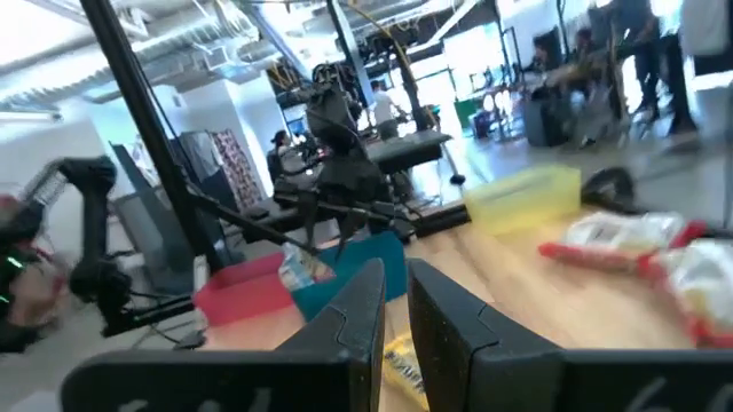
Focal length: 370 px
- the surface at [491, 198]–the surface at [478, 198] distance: 0.1 feet.
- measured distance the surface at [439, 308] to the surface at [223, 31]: 16.6 feet.
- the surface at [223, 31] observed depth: 14.3 feet.
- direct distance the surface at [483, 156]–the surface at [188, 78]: 12.1 feet.
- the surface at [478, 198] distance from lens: 2.4 feet.
